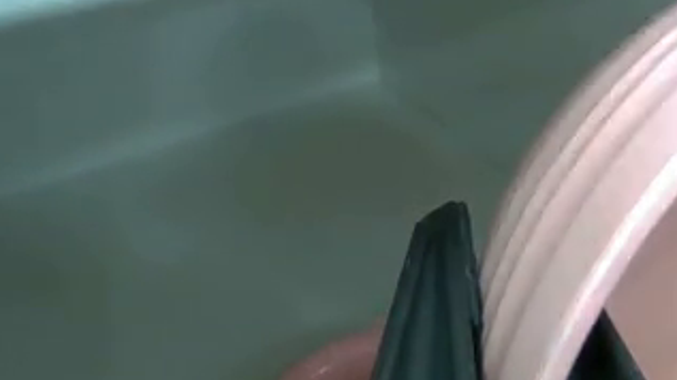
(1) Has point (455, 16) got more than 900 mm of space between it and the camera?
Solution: no
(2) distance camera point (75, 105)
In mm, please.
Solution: 602
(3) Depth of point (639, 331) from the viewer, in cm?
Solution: 14.5
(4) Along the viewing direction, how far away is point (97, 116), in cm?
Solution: 61.5
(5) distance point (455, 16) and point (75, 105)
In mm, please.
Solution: 312
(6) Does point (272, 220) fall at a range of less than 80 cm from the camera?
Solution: yes
